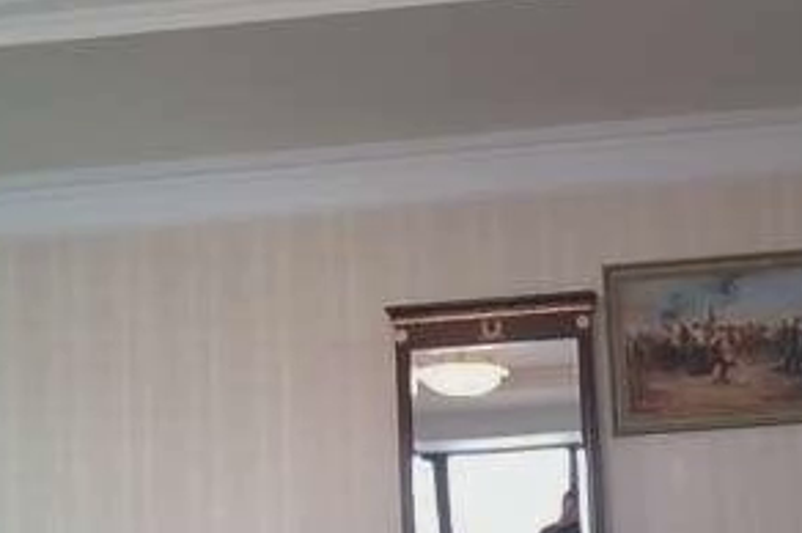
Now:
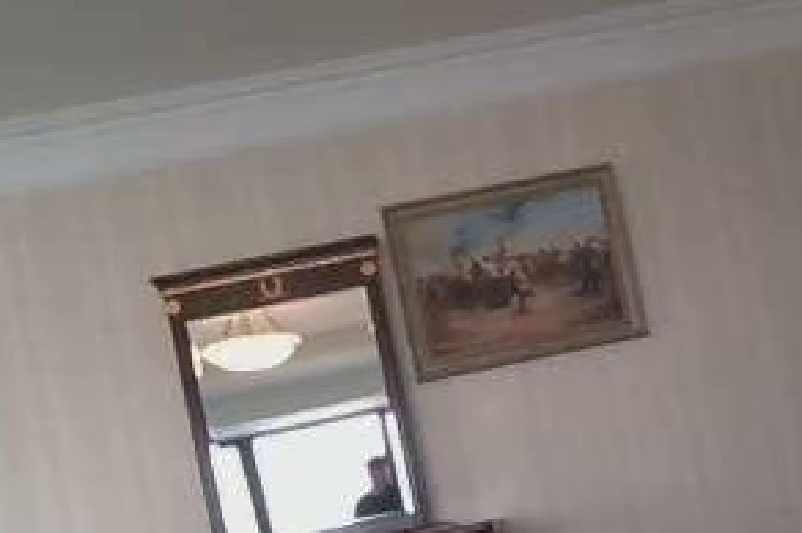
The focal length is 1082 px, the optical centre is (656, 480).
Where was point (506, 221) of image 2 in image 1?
[720, 292]
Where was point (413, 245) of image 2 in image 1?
[628, 305]
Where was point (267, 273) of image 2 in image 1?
[490, 314]
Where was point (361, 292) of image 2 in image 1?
[572, 342]
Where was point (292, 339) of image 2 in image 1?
[501, 371]
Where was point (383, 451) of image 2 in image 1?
[570, 489]
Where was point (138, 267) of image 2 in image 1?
[376, 295]
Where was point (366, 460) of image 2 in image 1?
[553, 503]
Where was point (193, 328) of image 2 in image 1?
[415, 354]
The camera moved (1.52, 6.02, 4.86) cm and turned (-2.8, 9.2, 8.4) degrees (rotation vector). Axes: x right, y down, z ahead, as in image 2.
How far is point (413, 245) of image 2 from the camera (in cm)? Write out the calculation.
In image 1: (628, 305)
Lens distortion: small
Without the rotation = (628, 305) rotated by (2.8, -9.2, -8.4) degrees = (421, 266)
Shift in y = 266 - 245 = 21 px
Pixels from centre = 266 - 480 = -214 px
Depth = (focal length * move down - pixels from centre * move ahead) / shift = (1082 * 6.02 - (-214) * 4.86) / 21 = (6513.64 - (-1040.04)) / 21 = 7553.68 / 21 = 359.7 cm
